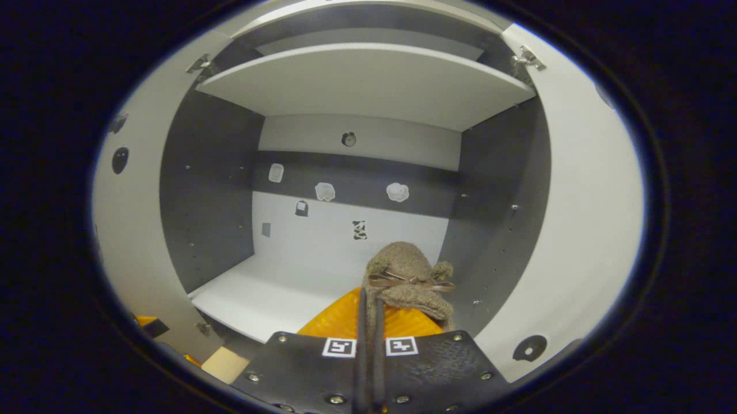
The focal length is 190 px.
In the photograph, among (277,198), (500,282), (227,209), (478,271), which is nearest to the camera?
(500,282)

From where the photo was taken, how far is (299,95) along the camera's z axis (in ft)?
0.861

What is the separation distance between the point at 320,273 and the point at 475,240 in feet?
1.230

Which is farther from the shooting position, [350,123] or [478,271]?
[350,123]

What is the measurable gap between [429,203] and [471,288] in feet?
0.735

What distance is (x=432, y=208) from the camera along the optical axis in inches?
15.41

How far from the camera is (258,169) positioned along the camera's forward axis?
0.390 m

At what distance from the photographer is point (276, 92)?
0.768 feet

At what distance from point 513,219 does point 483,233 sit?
76 mm

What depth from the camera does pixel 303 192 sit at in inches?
16.08

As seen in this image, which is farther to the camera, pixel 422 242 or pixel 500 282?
pixel 422 242

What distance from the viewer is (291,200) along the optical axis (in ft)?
1.358

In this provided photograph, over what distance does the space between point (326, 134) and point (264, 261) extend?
415 millimetres

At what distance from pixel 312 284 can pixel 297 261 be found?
9.5 cm

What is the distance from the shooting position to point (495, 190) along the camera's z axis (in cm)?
22.0

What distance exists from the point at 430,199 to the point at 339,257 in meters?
0.263

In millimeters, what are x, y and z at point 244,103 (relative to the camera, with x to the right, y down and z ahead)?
(-265, -261, 256)

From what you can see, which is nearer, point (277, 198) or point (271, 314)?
point (271, 314)

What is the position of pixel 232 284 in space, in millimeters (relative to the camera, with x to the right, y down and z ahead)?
(-306, 185, 294)

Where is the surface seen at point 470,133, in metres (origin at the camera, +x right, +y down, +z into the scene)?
(0.209, -0.185, 0.308)

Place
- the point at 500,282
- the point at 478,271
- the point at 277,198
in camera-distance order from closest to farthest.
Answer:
the point at 500,282 → the point at 478,271 → the point at 277,198

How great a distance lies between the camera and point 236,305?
0.236 meters

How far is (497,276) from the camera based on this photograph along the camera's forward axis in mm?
174
